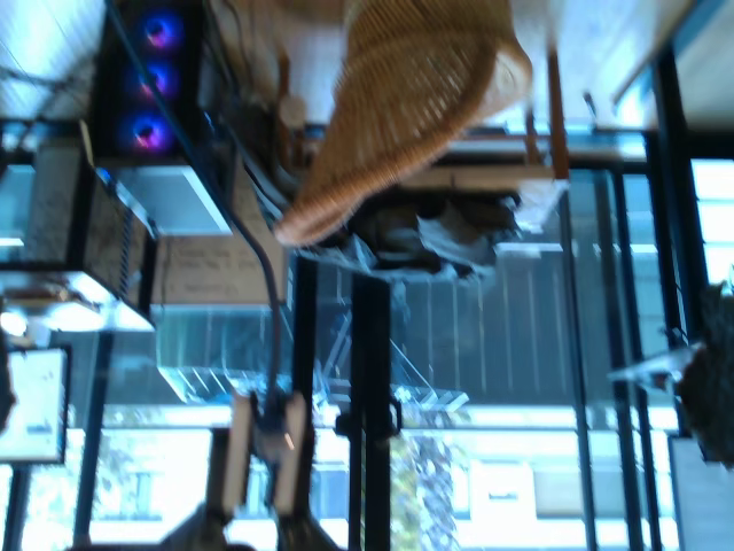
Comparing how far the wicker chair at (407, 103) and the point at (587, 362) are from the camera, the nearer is the wicker chair at (407, 103).
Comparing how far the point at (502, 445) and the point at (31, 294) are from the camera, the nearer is the point at (31, 294).
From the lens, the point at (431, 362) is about two hundred eighty centimetres away.
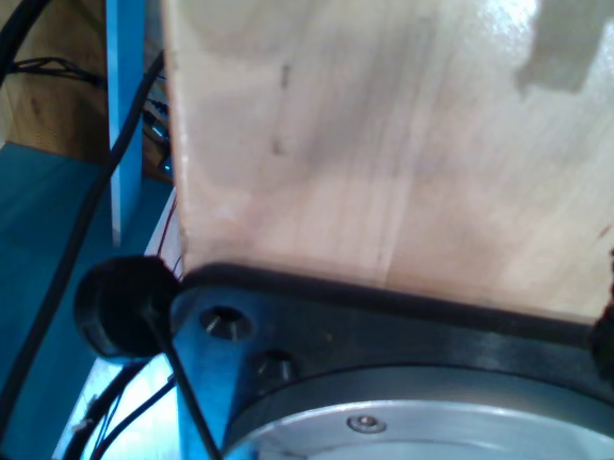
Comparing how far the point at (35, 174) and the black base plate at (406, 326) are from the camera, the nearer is the black base plate at (406, 326).
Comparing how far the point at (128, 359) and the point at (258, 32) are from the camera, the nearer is the point at (258, 32).
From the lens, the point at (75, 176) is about one hundred forty-five centimetres away.
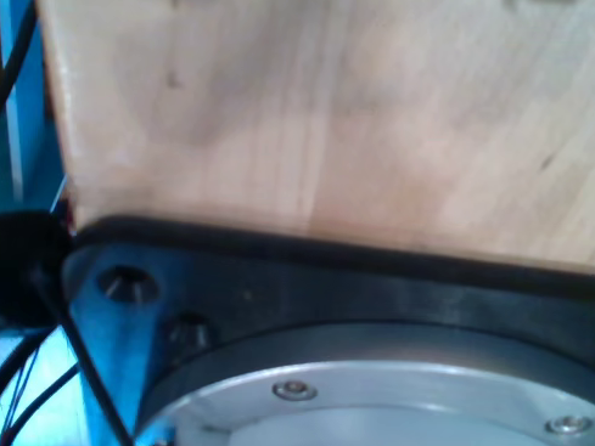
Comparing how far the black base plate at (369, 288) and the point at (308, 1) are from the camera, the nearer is the point at (308, 1).
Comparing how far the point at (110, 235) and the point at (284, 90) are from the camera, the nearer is the point at (284, 90).
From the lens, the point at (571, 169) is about twelve centimetres away.
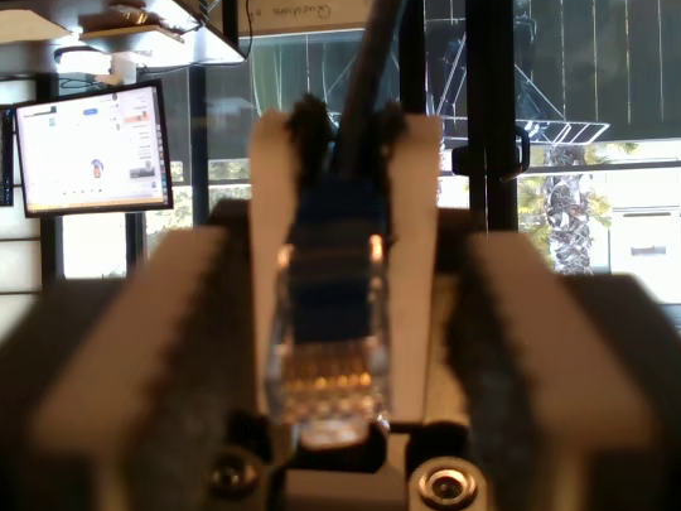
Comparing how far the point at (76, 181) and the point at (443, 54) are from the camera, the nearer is the point at (76, 181).
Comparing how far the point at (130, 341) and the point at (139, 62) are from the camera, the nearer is the point at (130, 341).
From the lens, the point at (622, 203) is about two hundred fifty-eight centimetres away.
